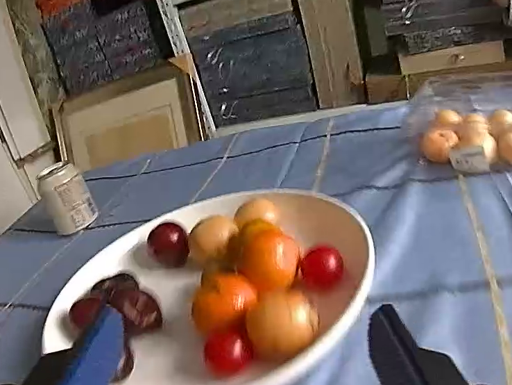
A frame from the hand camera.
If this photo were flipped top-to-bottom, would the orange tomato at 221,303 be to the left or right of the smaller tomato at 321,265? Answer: left
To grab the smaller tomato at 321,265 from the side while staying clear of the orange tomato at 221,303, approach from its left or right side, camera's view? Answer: right
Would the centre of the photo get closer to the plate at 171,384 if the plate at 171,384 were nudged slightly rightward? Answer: yes
